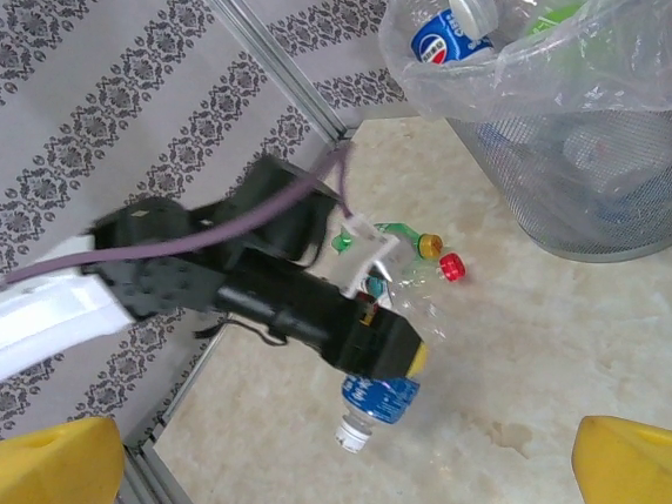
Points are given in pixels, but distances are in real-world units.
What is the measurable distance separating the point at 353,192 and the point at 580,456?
2.398ft

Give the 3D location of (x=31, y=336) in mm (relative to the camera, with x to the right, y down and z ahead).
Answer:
(-198, 55, 299)

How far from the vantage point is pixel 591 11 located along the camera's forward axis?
0.249m

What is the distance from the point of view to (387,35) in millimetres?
399

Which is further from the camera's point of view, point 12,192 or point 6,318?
point 12,192

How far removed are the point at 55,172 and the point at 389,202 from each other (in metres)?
0.502

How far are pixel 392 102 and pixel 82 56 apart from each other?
49.0 centimetres

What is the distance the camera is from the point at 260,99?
0.878m

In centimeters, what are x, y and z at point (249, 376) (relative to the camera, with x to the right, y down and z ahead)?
(-13.1, 19.0, 70.1)

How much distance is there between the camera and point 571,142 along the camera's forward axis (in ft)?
1.125

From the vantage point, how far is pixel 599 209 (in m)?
0.401

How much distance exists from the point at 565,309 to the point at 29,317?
0.462 m

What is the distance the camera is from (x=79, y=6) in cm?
67.4

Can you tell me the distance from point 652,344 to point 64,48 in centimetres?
81.4

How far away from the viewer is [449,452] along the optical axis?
1.490ft

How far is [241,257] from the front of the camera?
336mm

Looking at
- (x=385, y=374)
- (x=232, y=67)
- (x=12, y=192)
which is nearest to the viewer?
(x=385, y=374)

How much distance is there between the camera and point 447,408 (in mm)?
482

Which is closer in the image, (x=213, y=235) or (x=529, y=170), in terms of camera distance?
(x=213, y=235)

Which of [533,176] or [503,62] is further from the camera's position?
[533,176]

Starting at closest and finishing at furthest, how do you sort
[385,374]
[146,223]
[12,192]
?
[146,223], [385,374], [12,192]

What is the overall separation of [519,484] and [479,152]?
299mm

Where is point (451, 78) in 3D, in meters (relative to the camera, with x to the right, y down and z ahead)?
(0.078, -0.117, 0.312)
